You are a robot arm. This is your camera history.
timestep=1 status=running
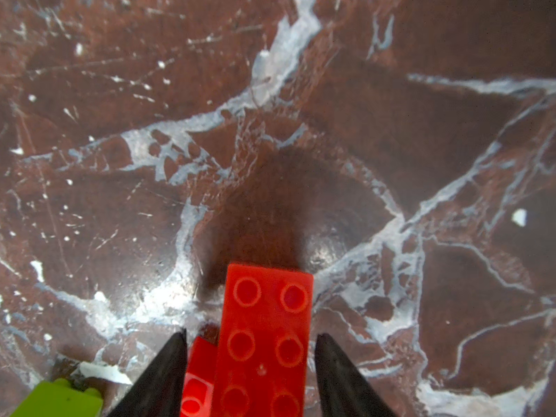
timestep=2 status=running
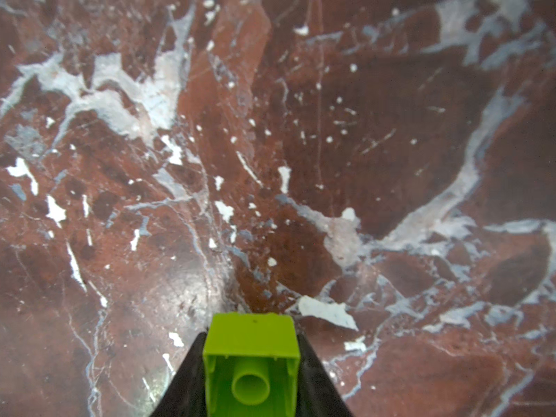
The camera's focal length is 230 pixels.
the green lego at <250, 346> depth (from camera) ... 75 millimetres
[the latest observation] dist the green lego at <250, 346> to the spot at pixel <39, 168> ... 118 millimetres
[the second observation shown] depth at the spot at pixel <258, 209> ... 99 millimetres
